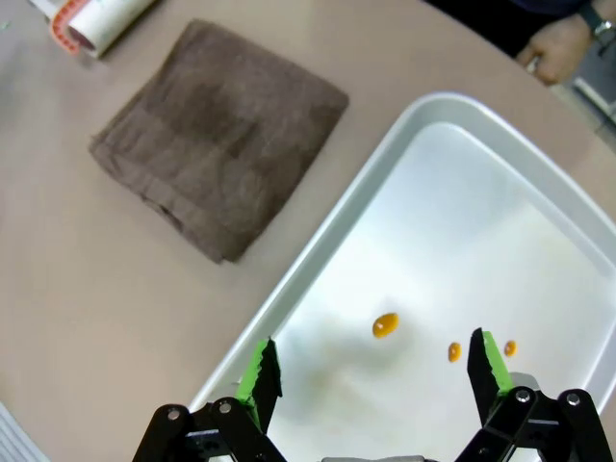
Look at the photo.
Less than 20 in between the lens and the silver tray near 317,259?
yes
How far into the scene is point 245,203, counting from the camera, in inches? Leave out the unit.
9.6
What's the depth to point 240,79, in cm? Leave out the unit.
26.2
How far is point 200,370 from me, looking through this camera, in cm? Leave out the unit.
23.6
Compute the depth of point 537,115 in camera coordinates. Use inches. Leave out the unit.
10.2
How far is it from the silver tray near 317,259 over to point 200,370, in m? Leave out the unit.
0.117
